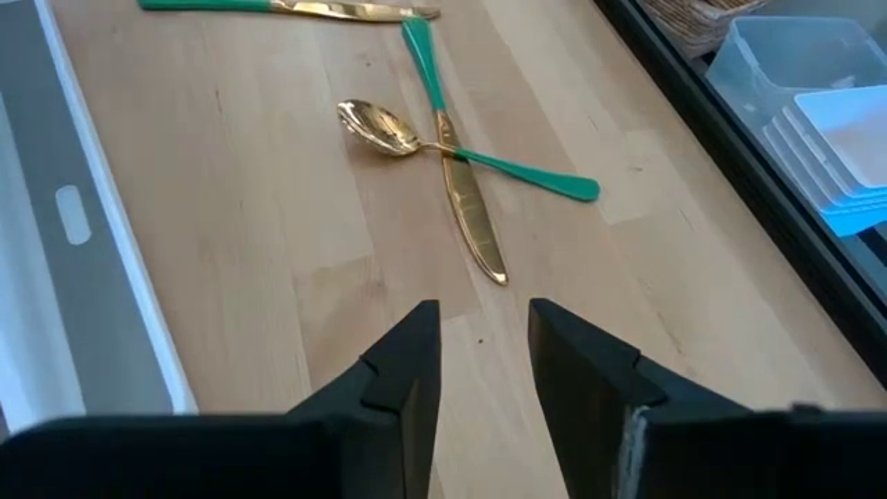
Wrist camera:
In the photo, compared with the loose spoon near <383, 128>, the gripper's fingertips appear lower.
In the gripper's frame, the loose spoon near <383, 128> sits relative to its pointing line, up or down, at 2.6 cm up.
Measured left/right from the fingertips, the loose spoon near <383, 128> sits 4.9 cm to the left.
